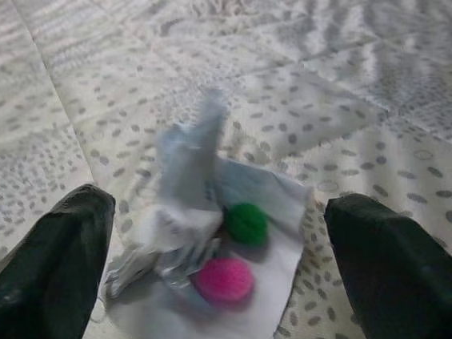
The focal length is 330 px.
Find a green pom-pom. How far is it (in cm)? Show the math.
Pixel: (246, 223)
Edges: (223, 223), (267, 226)
Apparent size = √((267 - 223)² + (226 - 223)²) = 44 px
True size ≈ 1.9 cm
Distance from the camera = focal length × true size / apparent size = 330 × 1.9 / 44 = 14.2 cm
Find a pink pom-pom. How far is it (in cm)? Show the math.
Pixel: (223, 279)
Edges: (205, 299), (246, 263)
Apparent size = √((246 - 205)² + (299 - 263)²) = 55 px
True size ≈ 2.1 cm
Distance from the camera = focal length × true size / apparent size = 330 × 2.1 / 55 = 12.6 cm
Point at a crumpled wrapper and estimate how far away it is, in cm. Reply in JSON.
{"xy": [180, 232], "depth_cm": 12.6}
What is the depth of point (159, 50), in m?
0.309
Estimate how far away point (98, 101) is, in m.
0.245
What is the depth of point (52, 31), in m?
0.373
